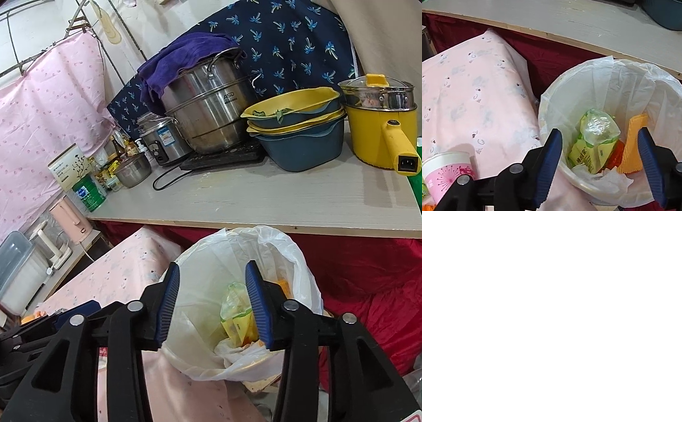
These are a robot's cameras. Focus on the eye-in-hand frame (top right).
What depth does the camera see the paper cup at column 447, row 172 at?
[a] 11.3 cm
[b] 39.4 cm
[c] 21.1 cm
[c] 21.1 cm
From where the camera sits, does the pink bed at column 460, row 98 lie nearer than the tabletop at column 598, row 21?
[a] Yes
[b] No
[a] Yes
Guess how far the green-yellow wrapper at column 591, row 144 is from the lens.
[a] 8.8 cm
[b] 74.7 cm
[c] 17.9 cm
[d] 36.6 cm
[d] 36.6 cm
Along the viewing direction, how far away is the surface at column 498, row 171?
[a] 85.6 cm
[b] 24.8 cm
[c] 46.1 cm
[b] 24.8 cm
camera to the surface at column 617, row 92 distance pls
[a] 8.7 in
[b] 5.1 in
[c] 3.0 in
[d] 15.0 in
[d] 15.0 in
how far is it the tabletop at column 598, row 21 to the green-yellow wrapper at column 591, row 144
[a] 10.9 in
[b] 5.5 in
[a] 10.9 in
